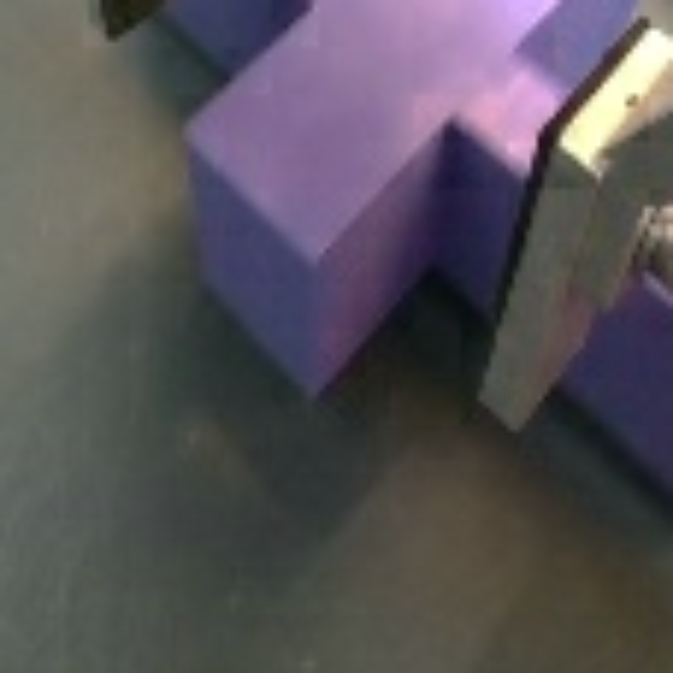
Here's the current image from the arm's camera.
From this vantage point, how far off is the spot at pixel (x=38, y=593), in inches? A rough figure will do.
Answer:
The camera is 6 inches from the spot at pixel (x=38, y=593).
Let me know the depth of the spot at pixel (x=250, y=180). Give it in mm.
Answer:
About 148 millimeters.
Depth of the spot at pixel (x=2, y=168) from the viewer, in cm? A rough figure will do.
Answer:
19 centimeters or so.
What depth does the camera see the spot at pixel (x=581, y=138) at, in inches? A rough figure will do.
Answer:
Approximately 4 inches.
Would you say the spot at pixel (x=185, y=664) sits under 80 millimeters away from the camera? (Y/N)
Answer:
N
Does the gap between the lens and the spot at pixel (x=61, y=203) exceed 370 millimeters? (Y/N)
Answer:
N
